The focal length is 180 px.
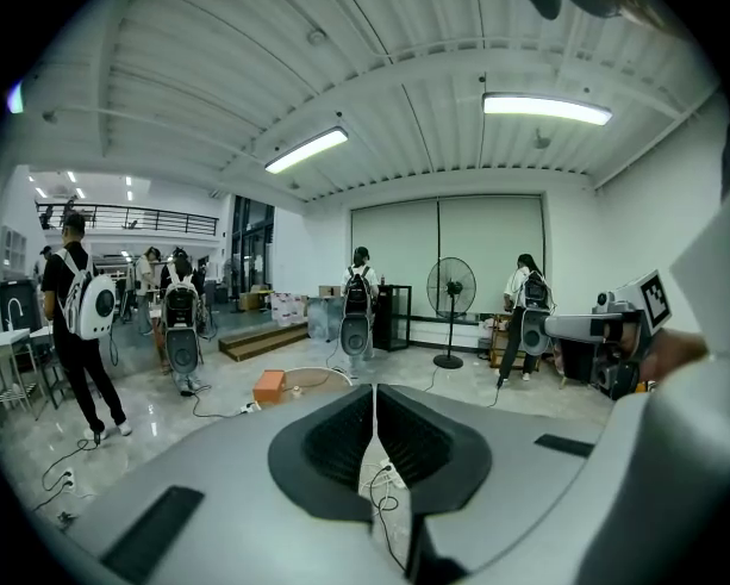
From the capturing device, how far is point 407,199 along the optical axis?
2.989 meters

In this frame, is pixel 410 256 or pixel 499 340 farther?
pixel 410 256

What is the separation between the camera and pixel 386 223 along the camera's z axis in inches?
130.49

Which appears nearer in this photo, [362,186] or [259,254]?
[362,186]

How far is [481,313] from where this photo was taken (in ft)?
8.632

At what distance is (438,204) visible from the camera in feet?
9.332

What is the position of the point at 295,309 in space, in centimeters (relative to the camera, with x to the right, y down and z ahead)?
(-149.2, 35.8, 376.3)

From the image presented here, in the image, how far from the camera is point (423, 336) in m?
2.930

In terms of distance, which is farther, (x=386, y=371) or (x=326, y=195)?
(x=326, y=195)

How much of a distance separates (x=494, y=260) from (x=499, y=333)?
1168 mm

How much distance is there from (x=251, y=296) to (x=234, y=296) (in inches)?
38.33

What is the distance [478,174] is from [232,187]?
4.015m

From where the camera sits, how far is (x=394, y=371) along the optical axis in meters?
2.176

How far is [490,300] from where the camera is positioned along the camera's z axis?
256.1 centimetres

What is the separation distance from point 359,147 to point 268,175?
167.2cm

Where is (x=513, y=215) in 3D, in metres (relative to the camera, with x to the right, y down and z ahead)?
(2.401, -1.273, 2.278)

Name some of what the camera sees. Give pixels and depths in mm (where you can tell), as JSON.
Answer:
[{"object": "orange box", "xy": [270, 385], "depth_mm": 951}, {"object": "tub", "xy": [318, 374], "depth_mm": 1315}, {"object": "container", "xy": [295, 390]}]

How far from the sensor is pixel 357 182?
3044mm
